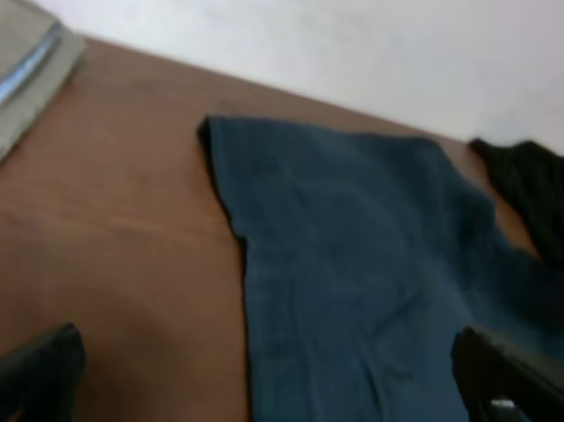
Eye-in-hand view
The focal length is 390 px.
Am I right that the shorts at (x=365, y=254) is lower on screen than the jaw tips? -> No.
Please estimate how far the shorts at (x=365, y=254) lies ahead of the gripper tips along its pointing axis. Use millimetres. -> About 275 millimetres, forward only.
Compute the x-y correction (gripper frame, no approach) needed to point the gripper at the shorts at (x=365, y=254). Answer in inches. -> You'd move 3.9 inches to the right and 6.0 inches down.
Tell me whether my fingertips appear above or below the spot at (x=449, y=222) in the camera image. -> The fingertips appear below the spot at (x=449, y=222) in the camera image.
